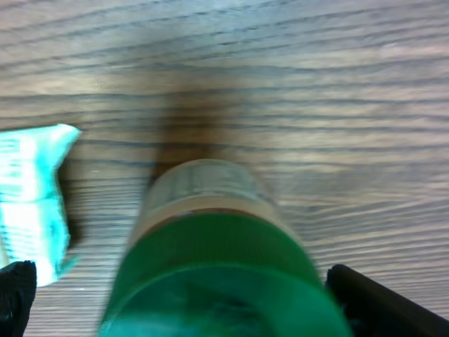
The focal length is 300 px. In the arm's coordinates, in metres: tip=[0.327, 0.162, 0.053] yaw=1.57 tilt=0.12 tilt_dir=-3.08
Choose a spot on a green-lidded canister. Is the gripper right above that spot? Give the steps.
Green-lidded canister: pixel (218, 279)
Going straight down, the gripper lands at: (183, 200)
Offset right in the image ≈ 0.008 m
Offset up in the image ≈ 0.020 m (as if seen from straight overhead; perspective puts the point's pixel below the landing spot)
Image right, in the arm's axes = (cos(yaw), sin(yaw)) = (cos(1.57), sin(1.57)) = (0.001, 1.000)
Image up, in the arm's axes = (-sin(yaw), cos(yaw)) = (-1.000, 0.001)
Move = offset right × image right + offset up × image up = 0.008 × (0.001, 1.000) + 0.020 × (-1.000, 0.001) = (-0.020, 0.008) m
Goal = tip + move = (0.327, 0.162) + (-0.020, 0.008) = (0.307, 0.170) m
Distance to move = √((-0.020)² + 0.008²) = 0.022 m
Lined up (within 0.02 m)? 0.022 ≥ 0.02, so no
